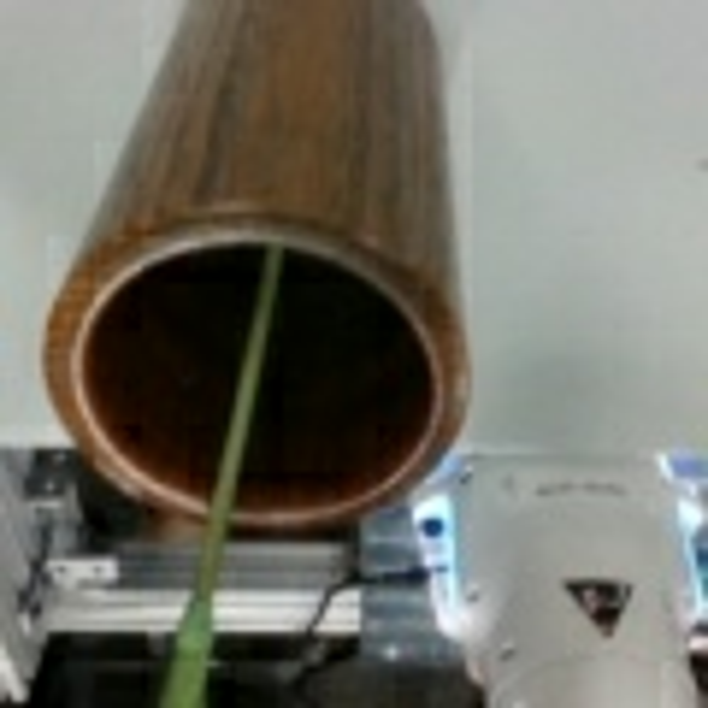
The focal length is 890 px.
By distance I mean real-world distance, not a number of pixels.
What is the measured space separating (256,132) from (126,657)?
211.0 cm

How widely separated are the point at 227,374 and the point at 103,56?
0.121 m

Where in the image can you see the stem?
(244, 398)

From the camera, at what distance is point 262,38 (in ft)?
0.698

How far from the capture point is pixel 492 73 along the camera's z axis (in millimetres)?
296

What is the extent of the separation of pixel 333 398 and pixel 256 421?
21 millimetres

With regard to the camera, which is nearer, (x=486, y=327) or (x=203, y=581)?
(x=203, y=581)

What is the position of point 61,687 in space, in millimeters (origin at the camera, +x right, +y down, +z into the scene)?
(-462, 441, 1310)

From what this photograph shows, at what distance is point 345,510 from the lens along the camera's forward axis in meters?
0.211

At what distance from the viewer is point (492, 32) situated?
11.30 inches

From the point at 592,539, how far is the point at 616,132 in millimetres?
261

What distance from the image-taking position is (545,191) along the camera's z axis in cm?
32.4

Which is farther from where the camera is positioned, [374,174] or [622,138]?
[622,138]

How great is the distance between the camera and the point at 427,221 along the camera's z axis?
18.6cm

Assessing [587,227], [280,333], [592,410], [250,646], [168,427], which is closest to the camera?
[168,427]

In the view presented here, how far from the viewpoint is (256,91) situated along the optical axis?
193 millimetres

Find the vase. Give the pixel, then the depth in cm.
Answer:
[297, 150], 17.6 cm

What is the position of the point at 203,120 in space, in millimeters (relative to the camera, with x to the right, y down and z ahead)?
(-37, -54, 186)

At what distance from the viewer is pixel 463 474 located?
22.28 inches
